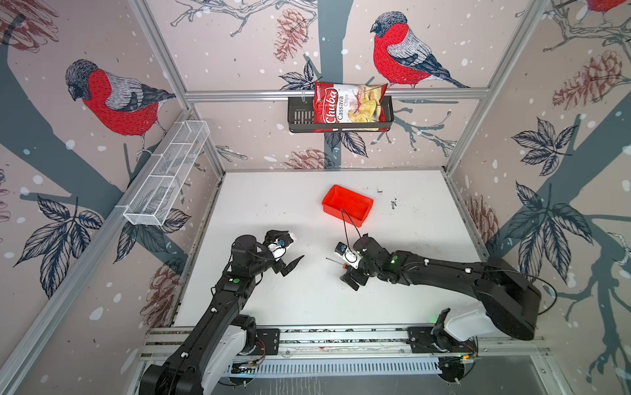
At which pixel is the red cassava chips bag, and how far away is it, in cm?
(334, 102), 89.0 cm
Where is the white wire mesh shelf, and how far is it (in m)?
(175, 162), 0.829 m
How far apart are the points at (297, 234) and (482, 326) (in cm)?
65.5
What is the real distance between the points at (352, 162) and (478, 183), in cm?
58.8
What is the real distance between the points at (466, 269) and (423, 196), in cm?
68.0
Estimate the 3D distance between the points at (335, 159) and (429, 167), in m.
0.51
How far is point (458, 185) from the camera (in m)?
1.22
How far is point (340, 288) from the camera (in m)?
0.86
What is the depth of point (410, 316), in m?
0.80
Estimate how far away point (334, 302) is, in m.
0.83
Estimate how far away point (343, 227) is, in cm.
75.3
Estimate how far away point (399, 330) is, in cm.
77.8
